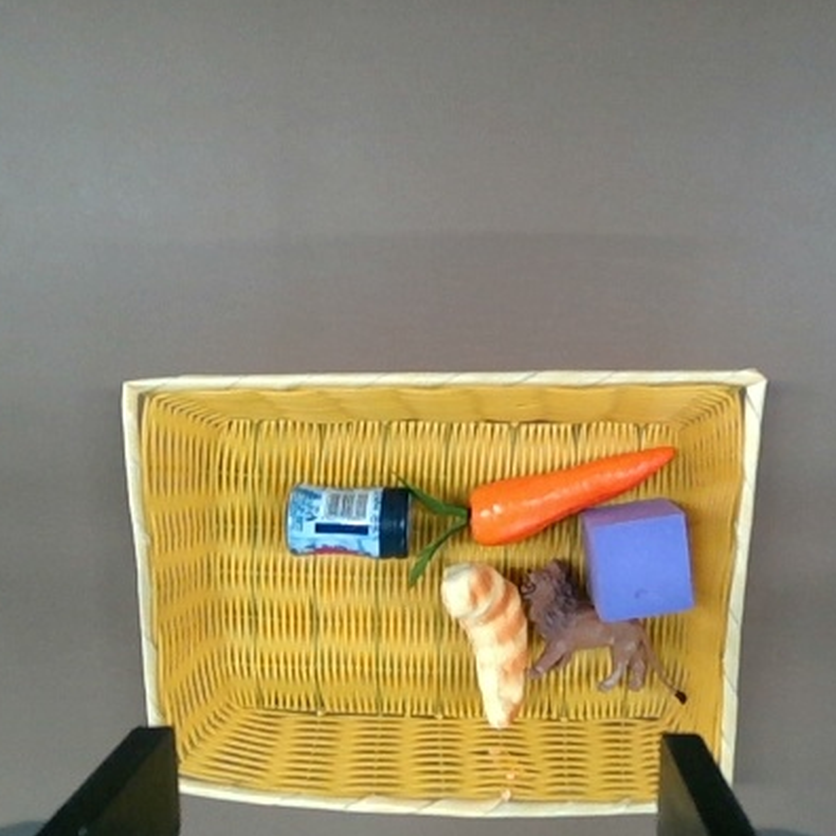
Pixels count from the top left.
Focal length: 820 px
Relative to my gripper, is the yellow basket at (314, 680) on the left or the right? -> Left
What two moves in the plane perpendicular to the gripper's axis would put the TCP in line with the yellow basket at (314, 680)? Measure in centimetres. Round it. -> Left: 10 centimetres; down: 15 centimetres
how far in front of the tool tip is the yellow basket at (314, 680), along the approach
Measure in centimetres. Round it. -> About 40 centimetres
